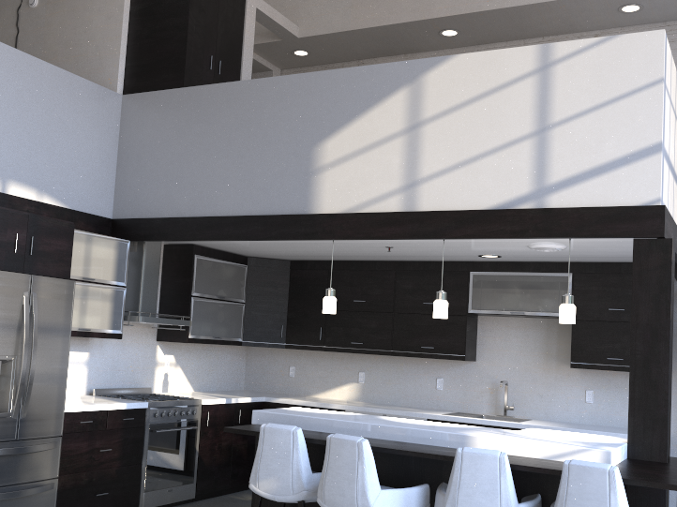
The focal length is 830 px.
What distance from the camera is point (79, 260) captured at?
6.26 metres

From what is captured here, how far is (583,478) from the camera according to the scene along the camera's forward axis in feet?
13.4

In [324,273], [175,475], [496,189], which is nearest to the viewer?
[496,189]

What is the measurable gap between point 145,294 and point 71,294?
4.37 ft

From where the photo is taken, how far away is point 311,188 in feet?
20.5

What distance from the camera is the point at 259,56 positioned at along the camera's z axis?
933 centimetres

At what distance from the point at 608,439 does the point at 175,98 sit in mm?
4252

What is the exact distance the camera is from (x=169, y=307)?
25.0 ft

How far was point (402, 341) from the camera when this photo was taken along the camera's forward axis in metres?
7.91

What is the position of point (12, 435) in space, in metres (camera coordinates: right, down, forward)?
(-2.11, 1.18, 5.24)

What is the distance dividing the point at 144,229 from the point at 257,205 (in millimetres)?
1092

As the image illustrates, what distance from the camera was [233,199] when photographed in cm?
655

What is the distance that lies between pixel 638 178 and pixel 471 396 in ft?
10.7

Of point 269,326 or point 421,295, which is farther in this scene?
point 269,326

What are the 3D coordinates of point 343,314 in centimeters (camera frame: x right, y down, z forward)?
(5, 60, 821)

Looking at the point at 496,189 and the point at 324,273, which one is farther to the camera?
the point at 324,273

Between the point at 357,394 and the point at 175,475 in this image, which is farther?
the point at 357,394

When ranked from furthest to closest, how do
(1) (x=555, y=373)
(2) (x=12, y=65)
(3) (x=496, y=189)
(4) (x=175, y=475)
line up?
1. (1) (x=555, y=373)
2. (4) (x=175, y=475)
3. (2) (x=12, y=65)
4. (3) (x=496, y=189)

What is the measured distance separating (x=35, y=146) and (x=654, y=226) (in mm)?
4445

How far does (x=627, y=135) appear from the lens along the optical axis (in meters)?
5.30

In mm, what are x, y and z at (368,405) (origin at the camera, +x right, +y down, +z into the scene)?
(279, 1447, 7919)

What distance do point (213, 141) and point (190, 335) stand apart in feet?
6.17

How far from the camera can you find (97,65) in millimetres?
7353
